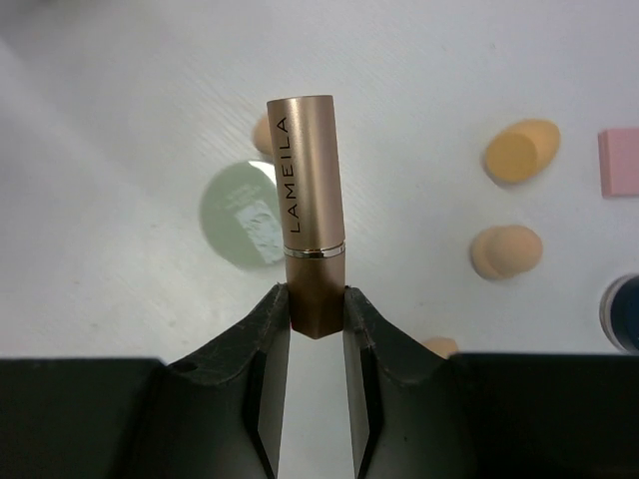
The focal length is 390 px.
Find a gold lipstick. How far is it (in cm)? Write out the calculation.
Position in the image: (303, 120)
Edges: (299, 97), (325, 336)
Span in pixels = sqrt((325 - 299)^2 + (336 - 97)^2) = 240 px
Actual span: about 7.9 cm
Depth = focal length * actual span / span in pixels = 390 * 7.9 / 240 = 12.8 cm
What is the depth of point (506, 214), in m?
0.307
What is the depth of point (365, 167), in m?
0.308
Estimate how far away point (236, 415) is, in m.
0.061
